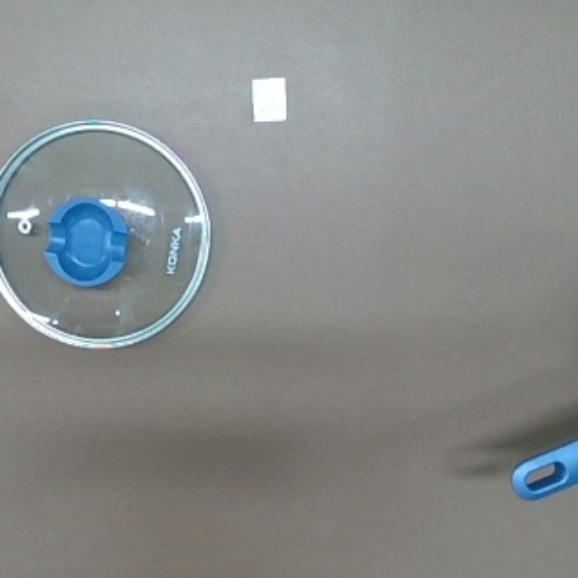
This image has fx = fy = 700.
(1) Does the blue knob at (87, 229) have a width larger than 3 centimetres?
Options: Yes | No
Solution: Yes
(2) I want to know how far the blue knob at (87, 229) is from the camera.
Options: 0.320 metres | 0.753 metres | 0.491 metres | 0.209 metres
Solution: 0.491 metres
